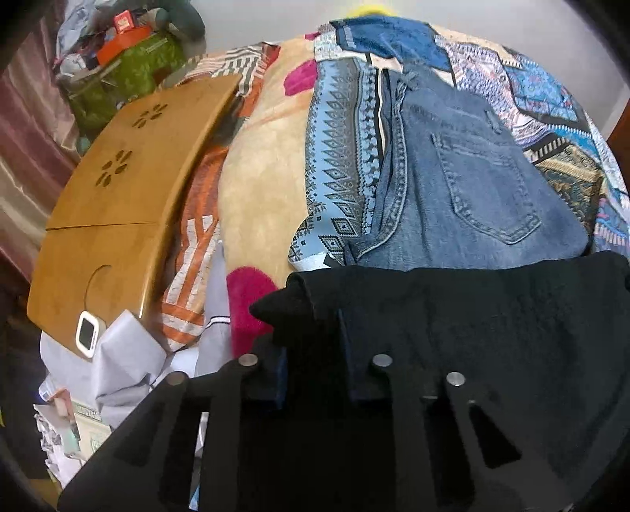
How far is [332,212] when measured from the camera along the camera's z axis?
15.7cm

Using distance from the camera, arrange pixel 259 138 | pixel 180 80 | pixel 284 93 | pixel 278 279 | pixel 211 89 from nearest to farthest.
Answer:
pixel 278 279 → pixel 259 138 → pixel 284 93 → pixel 211 89 → pixel 180 80

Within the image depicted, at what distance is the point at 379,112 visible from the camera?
23.9 centimetres

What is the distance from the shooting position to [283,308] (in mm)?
105

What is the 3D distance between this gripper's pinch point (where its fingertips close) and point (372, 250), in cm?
5.9

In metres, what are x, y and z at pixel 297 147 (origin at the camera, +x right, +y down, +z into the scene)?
(-0.018, -0.101, 0.214)

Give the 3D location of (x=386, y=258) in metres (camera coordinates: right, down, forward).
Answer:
(0.047, 0.002, 0.158)

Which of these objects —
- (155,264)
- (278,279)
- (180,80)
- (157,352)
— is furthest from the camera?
(180,80)

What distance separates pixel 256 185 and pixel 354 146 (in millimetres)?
114

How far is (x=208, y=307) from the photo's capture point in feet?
0.602

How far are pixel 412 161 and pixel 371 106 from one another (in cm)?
9.9

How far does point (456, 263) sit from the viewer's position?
166mm

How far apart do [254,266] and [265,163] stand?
9.9 cm

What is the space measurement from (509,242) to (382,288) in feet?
0.487

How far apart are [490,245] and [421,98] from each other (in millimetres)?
189

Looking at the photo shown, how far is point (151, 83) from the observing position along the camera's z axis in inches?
25.97

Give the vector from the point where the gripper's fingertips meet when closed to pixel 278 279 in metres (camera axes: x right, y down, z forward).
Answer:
(-0.023, -0.019, 0.016)

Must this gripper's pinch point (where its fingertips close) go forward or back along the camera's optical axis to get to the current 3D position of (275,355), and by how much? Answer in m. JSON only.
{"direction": "back", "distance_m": 0.046}

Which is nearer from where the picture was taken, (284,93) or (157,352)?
(157,352)

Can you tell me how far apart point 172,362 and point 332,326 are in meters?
0.191

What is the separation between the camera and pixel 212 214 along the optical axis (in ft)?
0.820

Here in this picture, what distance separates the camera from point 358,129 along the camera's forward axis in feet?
0.785

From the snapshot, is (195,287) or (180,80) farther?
(180,80)

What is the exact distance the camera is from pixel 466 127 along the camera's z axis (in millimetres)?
228

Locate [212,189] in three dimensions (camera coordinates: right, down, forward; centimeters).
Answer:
(-12.4, -7.8, 26.4)

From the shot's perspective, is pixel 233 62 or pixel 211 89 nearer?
pixel 211 89

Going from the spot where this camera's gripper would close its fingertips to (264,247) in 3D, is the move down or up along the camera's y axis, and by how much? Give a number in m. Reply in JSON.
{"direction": "up", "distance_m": 0.039}
